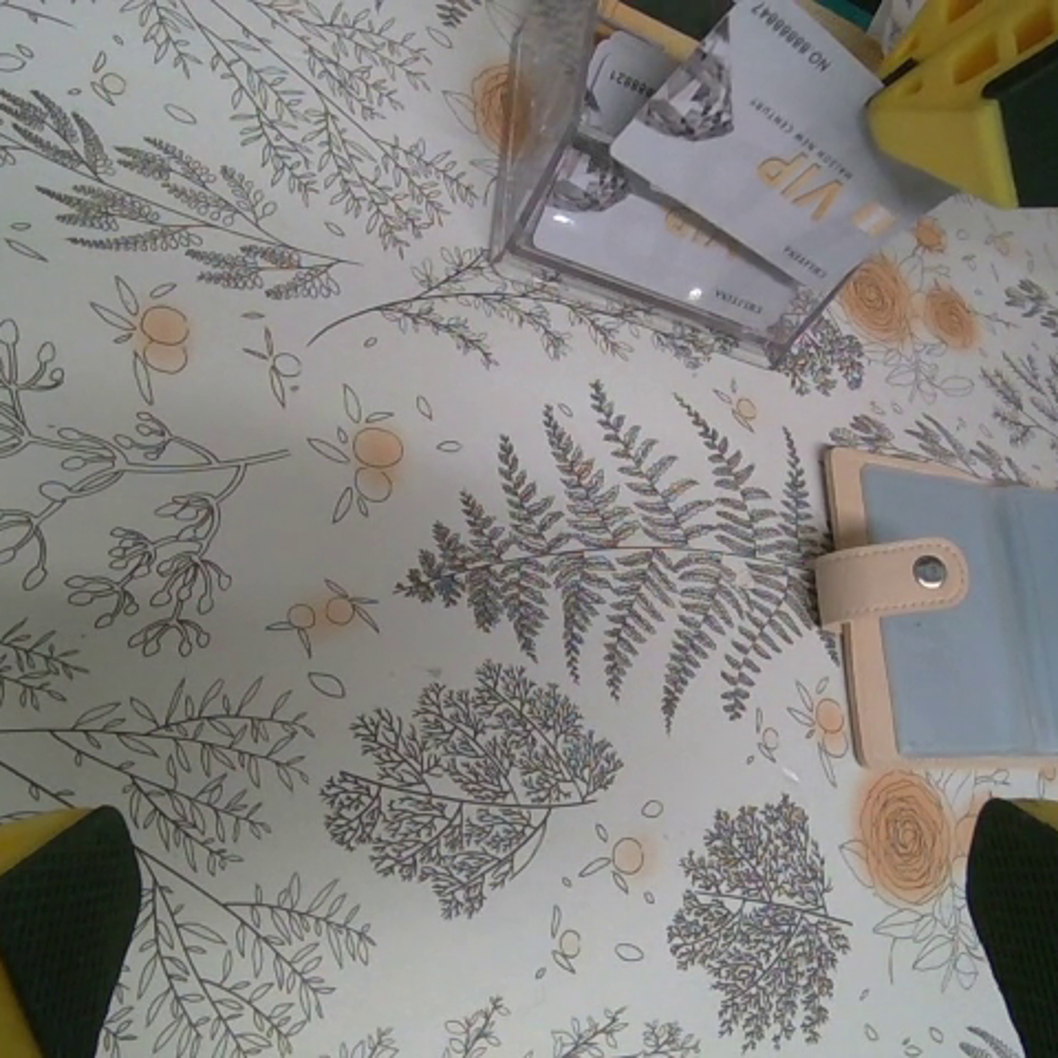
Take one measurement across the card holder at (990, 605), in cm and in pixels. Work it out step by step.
True size: about 9.8 cm
Endpoints: (997, 486), (997, 761)
Size in pixels = 761 - 486 = 275 px
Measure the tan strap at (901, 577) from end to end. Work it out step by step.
True size: about 4.4 cm
Endpoints: (818, 593), (965, 565)
Size in pixels = sqrt((965 - 818)^2 + (593 - 565)^2) = 150 px
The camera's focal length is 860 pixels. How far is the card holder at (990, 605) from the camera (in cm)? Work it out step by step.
Distance from the camera = focal length * true size / size in pixels = 860 * 9.8 / 275 = 30.6 cm
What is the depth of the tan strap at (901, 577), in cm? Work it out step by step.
Distance from the camera = focal length * true size / size in pixels = 860 * 4.4 / 150 = 25.2 cm
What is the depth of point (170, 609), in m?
0.187
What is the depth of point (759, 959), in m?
0.226
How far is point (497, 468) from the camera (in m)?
0.233
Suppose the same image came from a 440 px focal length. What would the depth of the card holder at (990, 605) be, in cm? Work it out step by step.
Distance from the camera = focal length * true size / size in pixels = 440 * 9.8 / 275 = 15.7 cm
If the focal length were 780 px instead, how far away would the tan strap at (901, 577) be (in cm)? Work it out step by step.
Distance from the camera = focal length * true size / size in pixels = 780 * 4.4 / 150 = 22.9 cm
